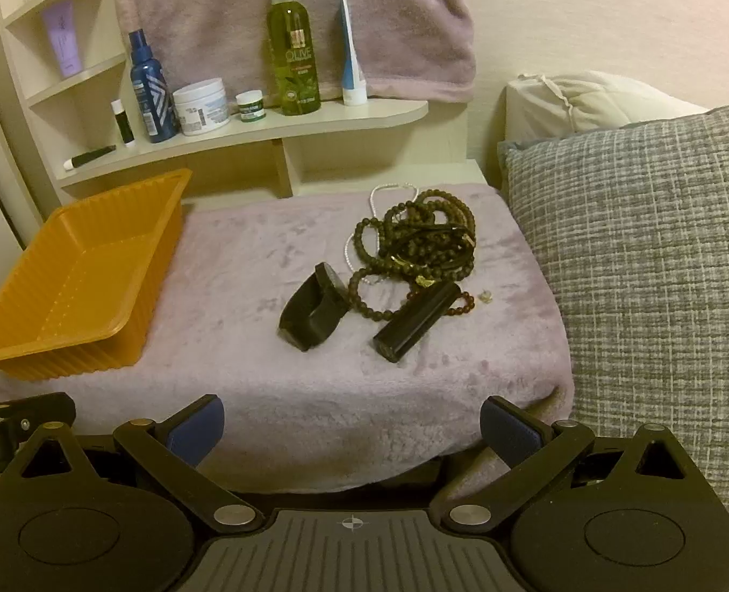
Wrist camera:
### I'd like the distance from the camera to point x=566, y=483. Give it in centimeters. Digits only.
6.6

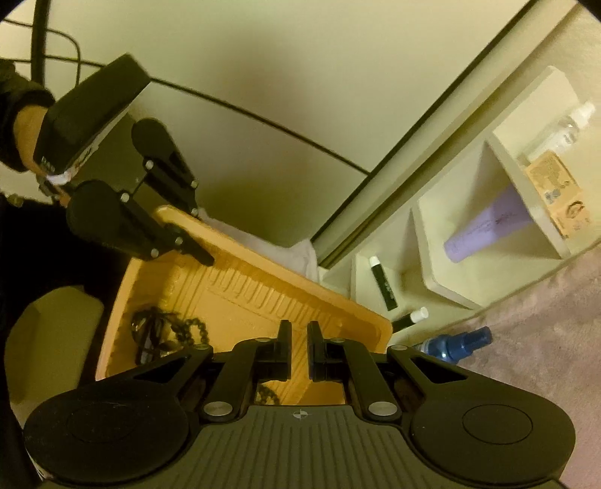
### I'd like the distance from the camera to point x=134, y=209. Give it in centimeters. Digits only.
18.5

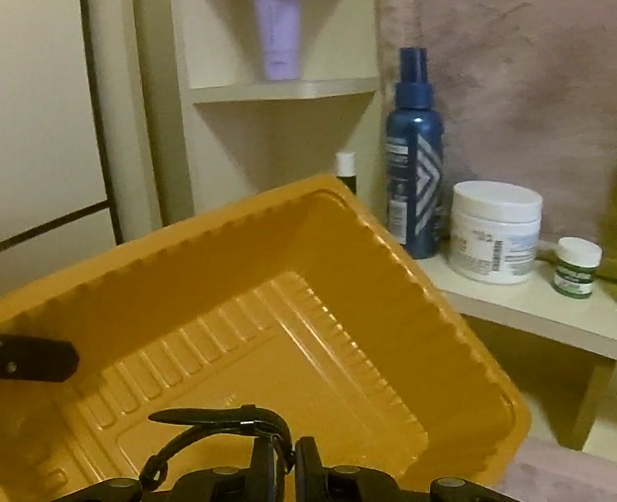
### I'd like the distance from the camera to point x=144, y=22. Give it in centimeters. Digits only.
50.7

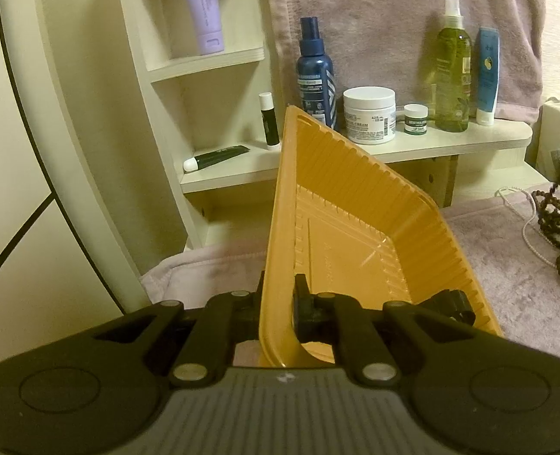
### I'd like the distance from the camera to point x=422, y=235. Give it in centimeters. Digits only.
32.6

